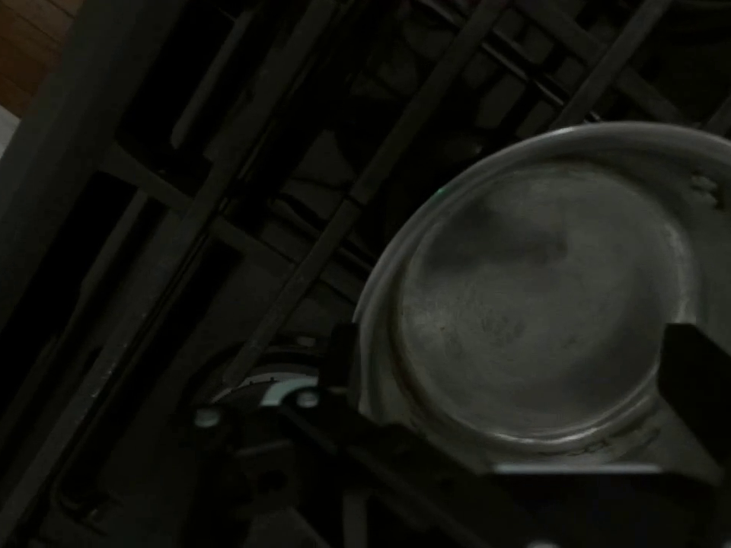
1. Kindly provide the distance between the pot at pixel <547, 296> and point <249, 240>.
0.129 meters
2. Is the pot at pixel <547, 296> nearer to the point the photo was taken from than point <191, 425>? (Y/N)
N
3. Which one is closer to the lens, point <113, 229> or point <193, 373>, in this image?
point <113, 229>
4. What's the camera's distance to point <249, 240>?
0.243 meters
